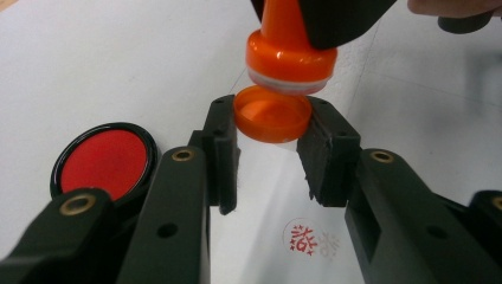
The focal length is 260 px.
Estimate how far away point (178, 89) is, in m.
0.214
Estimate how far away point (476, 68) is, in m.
0.210
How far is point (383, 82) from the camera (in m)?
0.207
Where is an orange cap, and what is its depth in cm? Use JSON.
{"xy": [270, 126], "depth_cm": 9.4}
